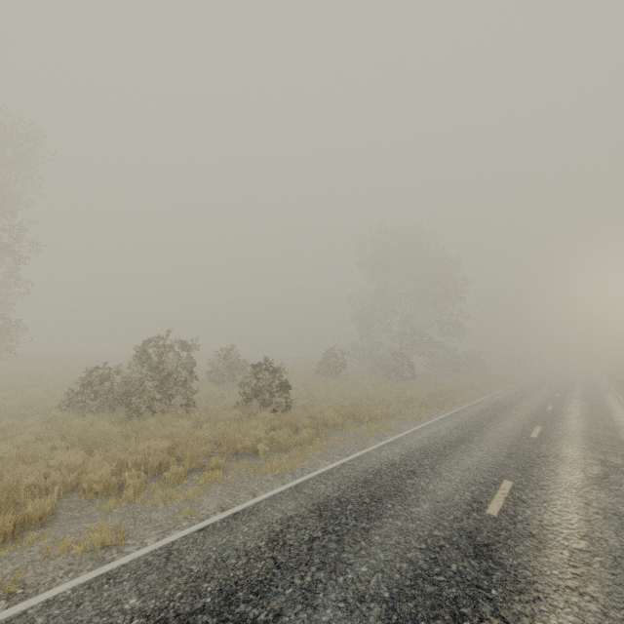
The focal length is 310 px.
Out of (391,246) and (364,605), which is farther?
(391,246)

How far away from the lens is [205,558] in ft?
14.3

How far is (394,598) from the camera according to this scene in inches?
146

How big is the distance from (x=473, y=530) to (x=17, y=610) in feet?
20.3

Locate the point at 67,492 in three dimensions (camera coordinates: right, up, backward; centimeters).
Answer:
(-507, -375, -647)

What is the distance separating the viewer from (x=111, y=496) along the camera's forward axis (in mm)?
6191

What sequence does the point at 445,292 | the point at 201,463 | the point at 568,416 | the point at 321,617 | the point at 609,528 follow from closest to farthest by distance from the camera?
the point at 321,617 → the point at 609,528 → the point at 201,463 → the point at 568,416 → the point at 445,292

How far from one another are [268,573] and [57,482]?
531cm

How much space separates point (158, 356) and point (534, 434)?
15.0m

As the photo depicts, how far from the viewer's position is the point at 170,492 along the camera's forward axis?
655 cm

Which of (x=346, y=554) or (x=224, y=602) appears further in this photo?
(x=346, y=554)

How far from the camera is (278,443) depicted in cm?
1001

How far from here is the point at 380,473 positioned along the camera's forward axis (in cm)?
751

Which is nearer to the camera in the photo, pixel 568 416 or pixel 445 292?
pixel 568 416

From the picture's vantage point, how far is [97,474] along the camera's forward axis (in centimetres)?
648

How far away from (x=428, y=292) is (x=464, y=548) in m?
34.5

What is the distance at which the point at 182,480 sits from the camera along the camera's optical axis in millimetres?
7152

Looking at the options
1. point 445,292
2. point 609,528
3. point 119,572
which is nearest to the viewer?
point 119,572

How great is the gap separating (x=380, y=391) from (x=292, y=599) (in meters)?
18.8

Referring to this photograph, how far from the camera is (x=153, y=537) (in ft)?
16.6

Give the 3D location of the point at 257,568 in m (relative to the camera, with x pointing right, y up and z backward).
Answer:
(-0.72, -3.42, -4.15)

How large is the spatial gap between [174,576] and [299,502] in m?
2.55
